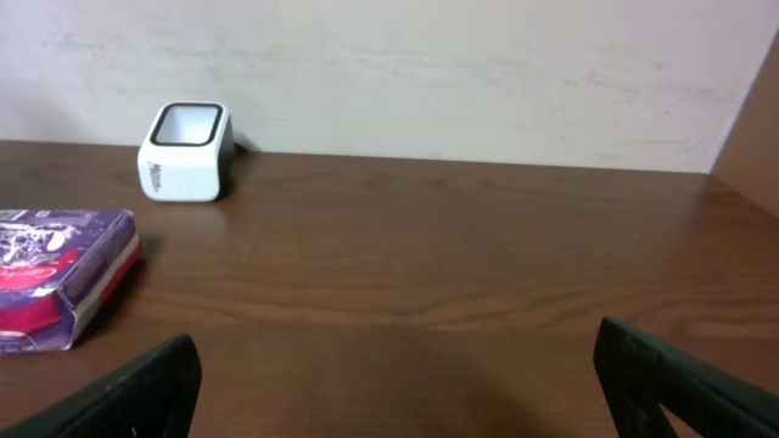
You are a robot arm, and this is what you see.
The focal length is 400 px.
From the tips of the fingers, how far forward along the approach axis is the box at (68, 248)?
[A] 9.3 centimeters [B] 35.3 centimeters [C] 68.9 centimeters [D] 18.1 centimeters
D
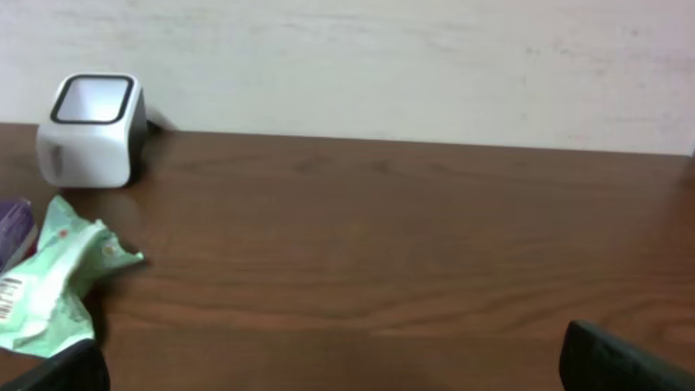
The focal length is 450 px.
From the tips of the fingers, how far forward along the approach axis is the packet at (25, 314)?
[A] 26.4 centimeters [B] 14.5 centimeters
B
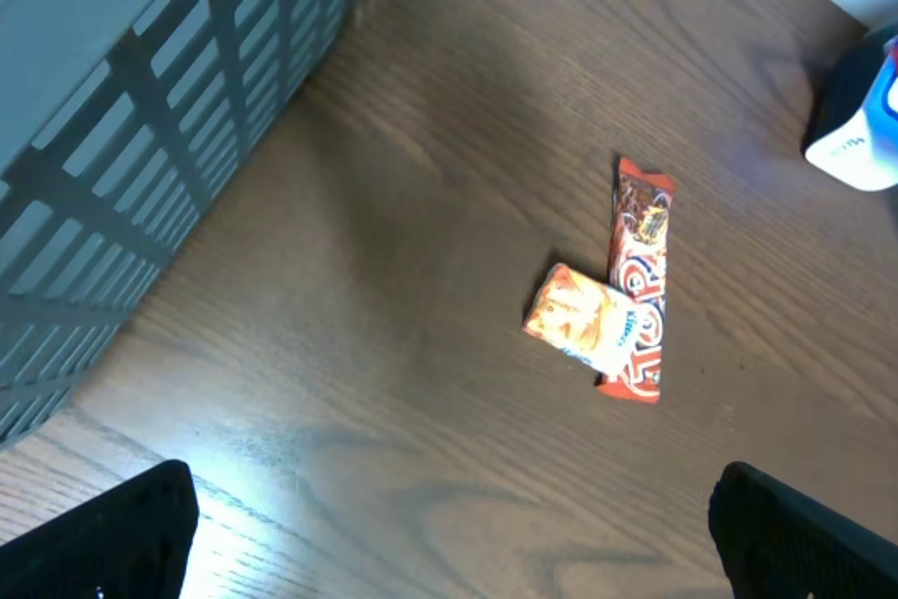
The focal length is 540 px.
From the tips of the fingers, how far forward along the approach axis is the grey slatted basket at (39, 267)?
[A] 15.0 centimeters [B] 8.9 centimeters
B
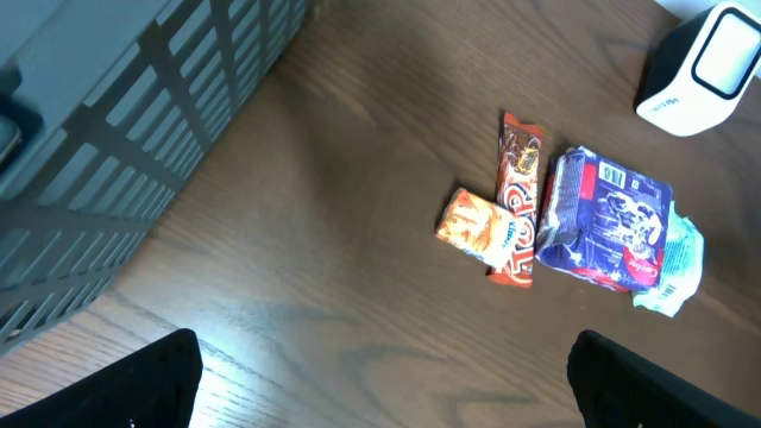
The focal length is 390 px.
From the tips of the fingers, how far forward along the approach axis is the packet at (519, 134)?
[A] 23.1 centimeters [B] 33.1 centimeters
B
